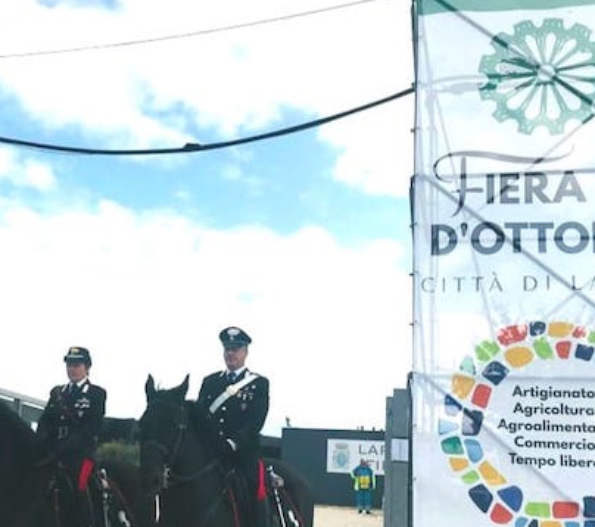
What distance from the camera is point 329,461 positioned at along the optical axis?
1076 inches

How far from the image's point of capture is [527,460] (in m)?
7.21

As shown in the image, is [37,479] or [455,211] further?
[455,211]

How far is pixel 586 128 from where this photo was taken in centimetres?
787

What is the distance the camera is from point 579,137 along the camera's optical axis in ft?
25.8

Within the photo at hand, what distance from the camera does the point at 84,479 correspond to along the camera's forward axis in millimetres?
5646

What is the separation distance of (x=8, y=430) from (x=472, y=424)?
166 inches

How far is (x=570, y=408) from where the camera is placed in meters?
7.25

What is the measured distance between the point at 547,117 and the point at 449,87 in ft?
3.39

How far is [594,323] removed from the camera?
24.3 feet

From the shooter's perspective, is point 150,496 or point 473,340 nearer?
point 150,496

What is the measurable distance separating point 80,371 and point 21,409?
27.4 feet

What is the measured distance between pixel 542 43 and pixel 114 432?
15.9 metres

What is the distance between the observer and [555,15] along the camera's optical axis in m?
8.16

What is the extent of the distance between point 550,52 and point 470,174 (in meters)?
1.50

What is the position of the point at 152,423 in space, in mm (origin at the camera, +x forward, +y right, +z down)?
(4865, -908, 1001)

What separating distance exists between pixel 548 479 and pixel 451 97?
394 centimetres

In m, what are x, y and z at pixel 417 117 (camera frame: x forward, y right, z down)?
(8.21, 1.24, -1.50)

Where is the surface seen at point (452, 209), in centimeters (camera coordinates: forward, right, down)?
(796, 157, -54)

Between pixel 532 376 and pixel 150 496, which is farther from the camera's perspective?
pixel 532 376

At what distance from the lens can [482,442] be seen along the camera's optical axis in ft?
24.1
